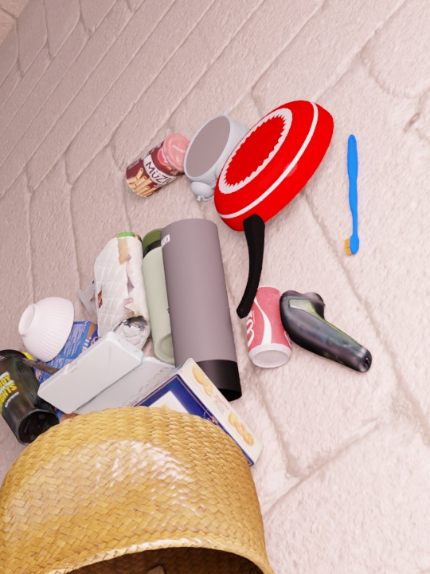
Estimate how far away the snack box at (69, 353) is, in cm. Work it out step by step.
Endpoints: (96, 324), (55, 412)
Physical span ≈ 17.1 cm
Span in the image = sqrt((96 - 55)^2 + (412 - 324)^2) = 97 px
Focal length ≈ 730 px
Distance = focal length * physical span / span in the image = 730 * 17.1 / 97 = 128.7 cm
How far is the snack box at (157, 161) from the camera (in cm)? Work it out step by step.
Endpoints: (128, 187), (188, 141)
Physical span ≈ 13.5 cm
Span in the image = sqrt((188 - 128)^2 + (187 - 141)^2) = 76 px
Distance = focal length * physical span / span in the image = 730 * 13.5 / 76 = 129.7 cm
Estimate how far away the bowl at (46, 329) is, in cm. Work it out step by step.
Endpoints: (47, 297), (47, 361)
Physical span ≈ 11.4 cm
Span in the image = 361 - 297 = 64 px
Distance = focal length * physical span / span in the image = 730 * 11.4 / 64 = 130.0 cm
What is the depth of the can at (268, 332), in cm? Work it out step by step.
Endpoints: (260, 286), (275, 367)
Physical span ≈ 10.5 cm
Span in the image = sqrt((275 - 260)^2 + (367 - 286)^2) = 82 px
Distance = focal length * physical span / span in the image = 730 * 10.5 / 82 = 93.5 cm
